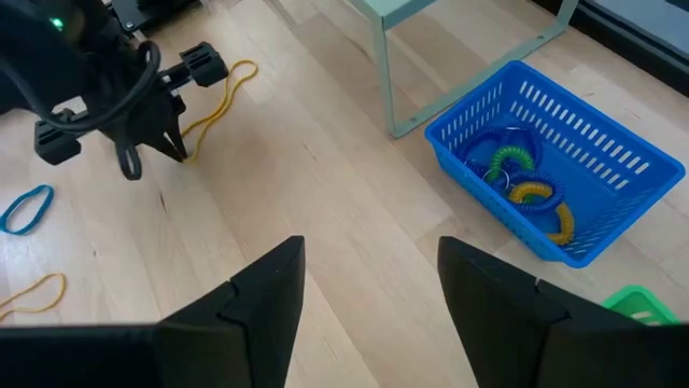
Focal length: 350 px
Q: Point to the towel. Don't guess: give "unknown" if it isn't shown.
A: unknown
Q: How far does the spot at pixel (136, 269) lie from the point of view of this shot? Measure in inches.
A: 14.1
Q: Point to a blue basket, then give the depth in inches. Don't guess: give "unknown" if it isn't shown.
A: (603, 162), 11.5 inches
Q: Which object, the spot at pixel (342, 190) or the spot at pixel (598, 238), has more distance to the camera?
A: spot at pixel (342, 190)
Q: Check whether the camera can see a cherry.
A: no
